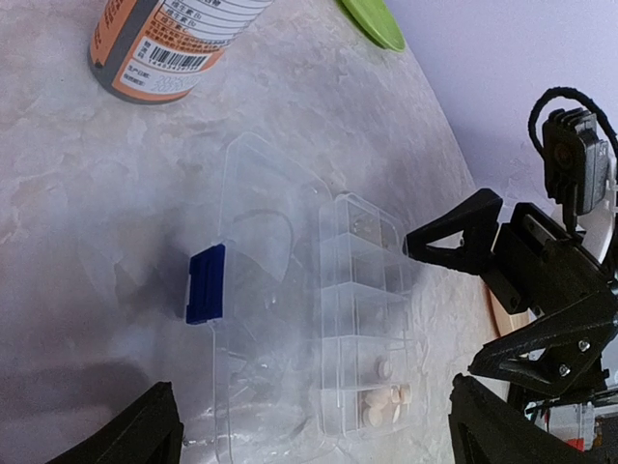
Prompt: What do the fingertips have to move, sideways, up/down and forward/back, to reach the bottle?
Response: left by 5.3cm, up by 10.1cm and forward by 4.9cm

